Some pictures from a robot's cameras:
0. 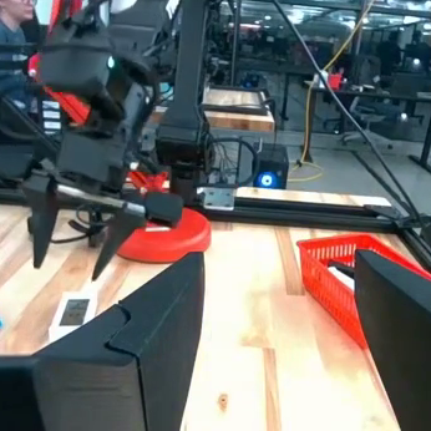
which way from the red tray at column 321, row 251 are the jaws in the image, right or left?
left
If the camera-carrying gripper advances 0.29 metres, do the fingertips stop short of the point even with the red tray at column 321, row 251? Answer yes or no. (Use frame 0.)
yes
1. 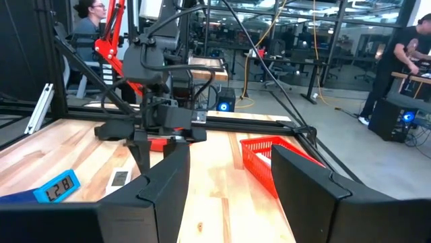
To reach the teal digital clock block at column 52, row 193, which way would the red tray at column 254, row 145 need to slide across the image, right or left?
left
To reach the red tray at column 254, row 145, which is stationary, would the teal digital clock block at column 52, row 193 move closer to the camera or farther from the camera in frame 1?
farther
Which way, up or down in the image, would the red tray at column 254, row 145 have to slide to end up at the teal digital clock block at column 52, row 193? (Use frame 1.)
down
